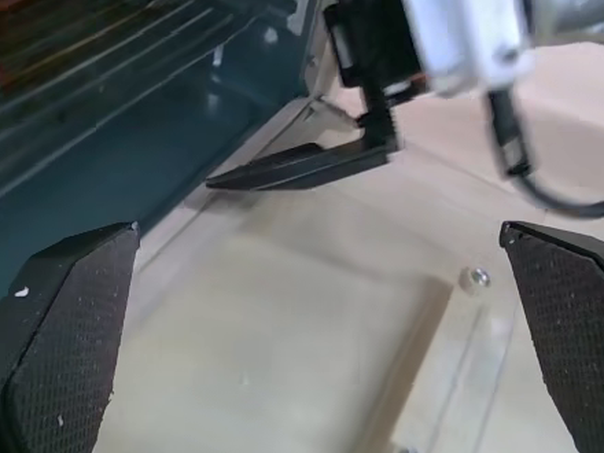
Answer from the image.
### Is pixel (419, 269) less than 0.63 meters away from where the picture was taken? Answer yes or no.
Yes

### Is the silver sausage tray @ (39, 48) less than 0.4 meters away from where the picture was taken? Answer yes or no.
Yes

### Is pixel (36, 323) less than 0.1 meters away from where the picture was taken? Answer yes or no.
Yes

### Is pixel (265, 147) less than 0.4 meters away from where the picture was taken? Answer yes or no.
Yes

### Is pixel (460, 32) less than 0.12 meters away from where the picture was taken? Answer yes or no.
No

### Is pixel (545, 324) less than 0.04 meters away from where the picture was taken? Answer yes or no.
No

